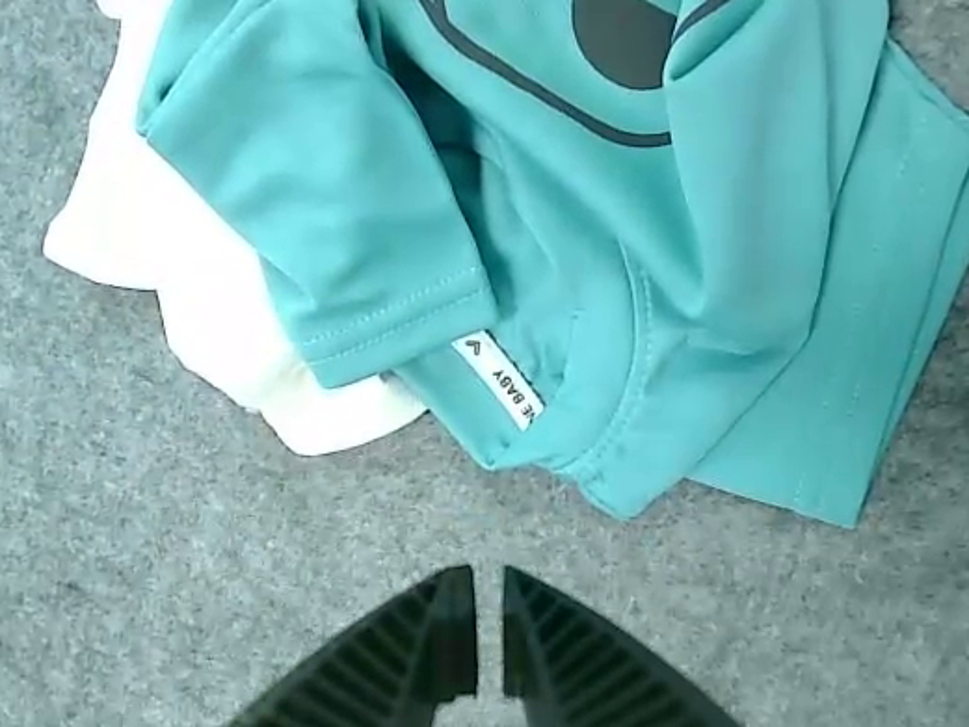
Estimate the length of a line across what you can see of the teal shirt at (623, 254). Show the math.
Actual span ~ 27.6 cm
Edges: (47, 235), (965, 266)
Span in pixels = sqrt((965 - 47)**2 + (266 - 235)**2) = 919 px
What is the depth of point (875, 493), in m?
0.238
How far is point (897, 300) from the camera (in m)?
0.230
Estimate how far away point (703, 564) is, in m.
0.250
